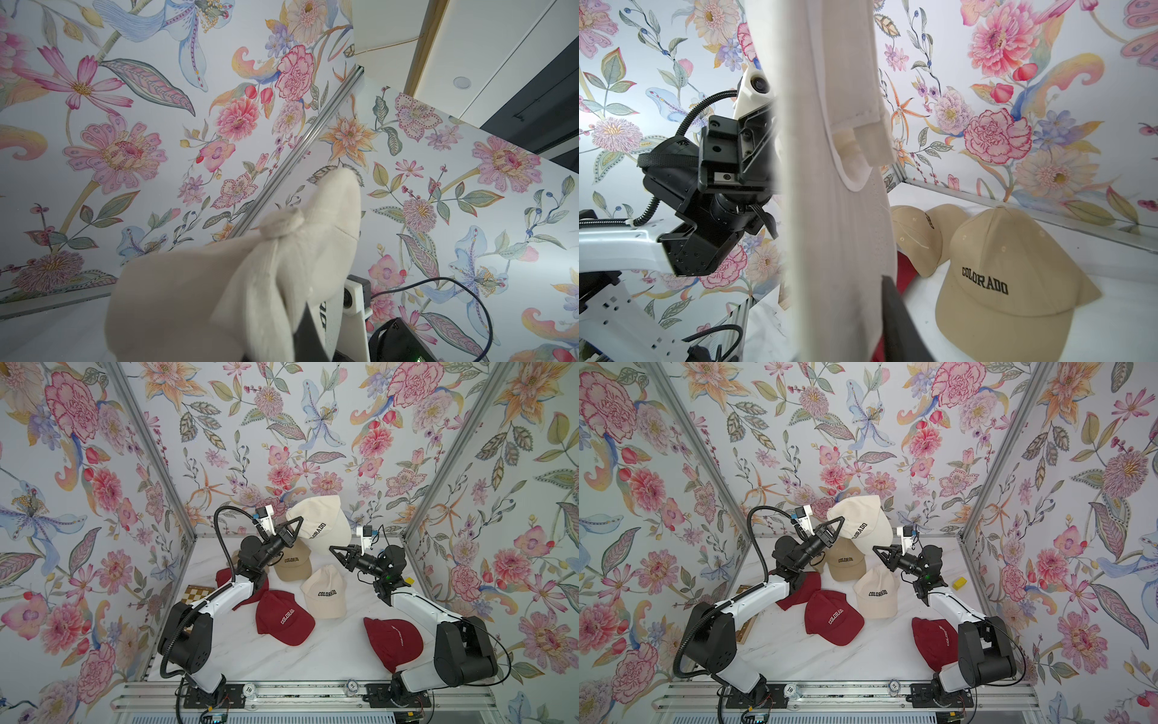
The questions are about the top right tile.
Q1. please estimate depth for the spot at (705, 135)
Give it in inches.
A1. 7.2 in

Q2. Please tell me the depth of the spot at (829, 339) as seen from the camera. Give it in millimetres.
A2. 64 mm

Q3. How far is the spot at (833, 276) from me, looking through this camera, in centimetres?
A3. 8.0 cm

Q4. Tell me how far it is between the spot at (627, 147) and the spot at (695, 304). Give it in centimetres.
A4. 49.7 cm

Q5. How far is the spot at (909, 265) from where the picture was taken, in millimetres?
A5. 453 mm

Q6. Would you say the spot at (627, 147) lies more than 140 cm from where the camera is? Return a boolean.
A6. false

